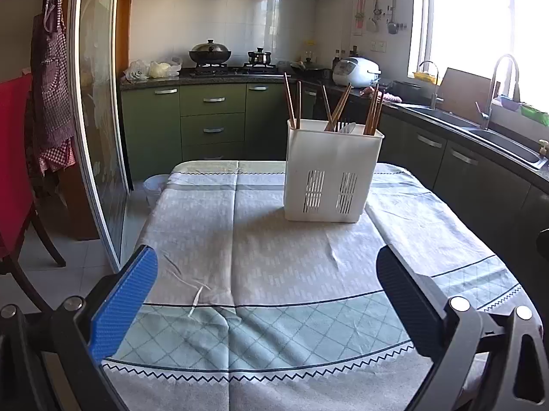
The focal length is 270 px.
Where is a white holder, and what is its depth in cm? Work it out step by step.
Location: (332, 172)
Endpoints: (285, 169), (373, 174)
Apparent size = sqrt((373 - 285)**2 + (174 - 169)**2) = 88 px
True size ~ 13.8 cm
Distance = focal length * true size / apparent size = 270 * 13.8 / 88 = 42.3 cm
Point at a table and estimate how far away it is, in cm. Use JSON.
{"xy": [269, 281], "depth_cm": 31.8}
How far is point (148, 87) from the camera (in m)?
1.554
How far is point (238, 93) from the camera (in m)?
1.811
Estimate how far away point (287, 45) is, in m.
2.324
